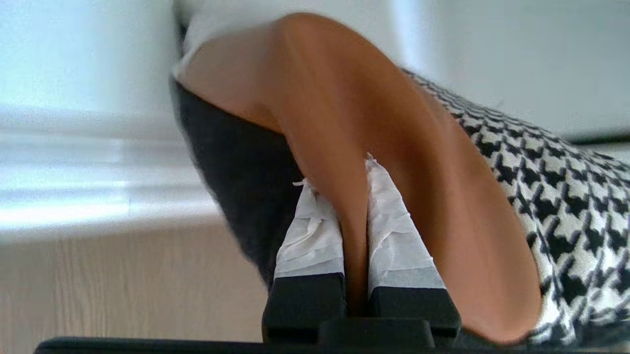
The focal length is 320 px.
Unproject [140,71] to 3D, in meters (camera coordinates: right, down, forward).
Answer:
(-0.188, -0.119, 0.344)

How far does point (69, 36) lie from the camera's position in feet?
1.01

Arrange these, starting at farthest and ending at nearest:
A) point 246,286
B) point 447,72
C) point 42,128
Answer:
point 447,72 → point 246,286 → point 42,128

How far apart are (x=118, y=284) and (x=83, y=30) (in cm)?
28.1

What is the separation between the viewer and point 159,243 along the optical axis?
0.41m

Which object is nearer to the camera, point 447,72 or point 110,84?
point 110,84

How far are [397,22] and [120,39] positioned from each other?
482mm

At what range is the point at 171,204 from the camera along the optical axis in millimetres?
358

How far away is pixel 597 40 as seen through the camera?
48.4cm

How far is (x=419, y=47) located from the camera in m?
0.65

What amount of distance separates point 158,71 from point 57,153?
0.424 ft

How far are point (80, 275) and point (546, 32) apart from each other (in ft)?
2.51

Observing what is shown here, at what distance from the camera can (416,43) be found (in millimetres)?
647

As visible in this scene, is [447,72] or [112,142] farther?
[447,72]

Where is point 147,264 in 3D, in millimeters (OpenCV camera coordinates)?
(-211, 104, 404)

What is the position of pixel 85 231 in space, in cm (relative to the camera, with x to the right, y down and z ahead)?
(-26.3, 5.8, 36.7)

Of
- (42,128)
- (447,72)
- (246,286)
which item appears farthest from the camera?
(447,72)

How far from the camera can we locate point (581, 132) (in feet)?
1.65

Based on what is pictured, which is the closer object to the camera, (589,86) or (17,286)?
(17,286)

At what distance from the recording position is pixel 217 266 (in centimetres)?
45.8

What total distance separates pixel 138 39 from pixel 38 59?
91 millimetres

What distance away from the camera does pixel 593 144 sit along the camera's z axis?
49.1cm

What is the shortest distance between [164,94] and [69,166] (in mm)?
119
